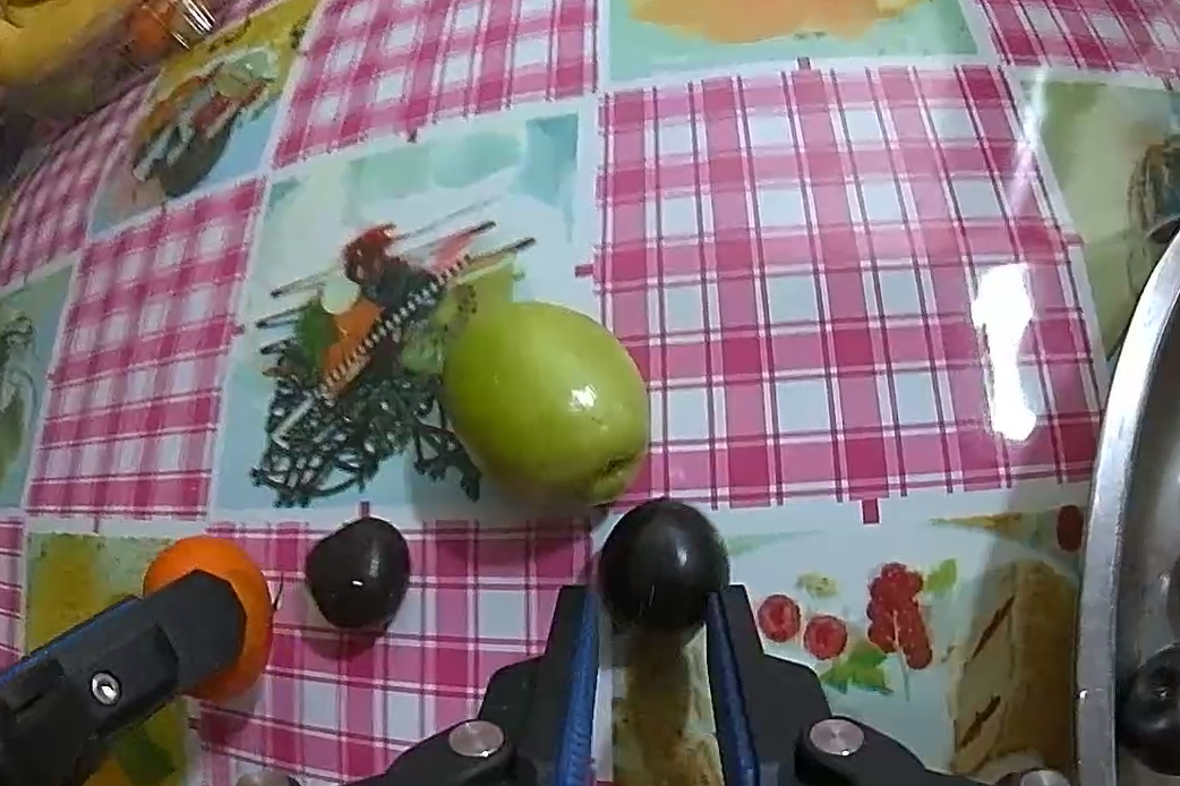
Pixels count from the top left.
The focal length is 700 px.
(1) which is smaller irl, the green fruit at (x=548, y=404) or the dark plum
Solution: the dark plum
(2) With the gripper camera fixed, should the metal basin at (x=1135, y=376) be shifted right or left to centre it horizontally?
Solution: left
(3) To get the dark plum over to the metal basin at (x=1135, y=376), would it have to go right or left in the image?
Solution: right
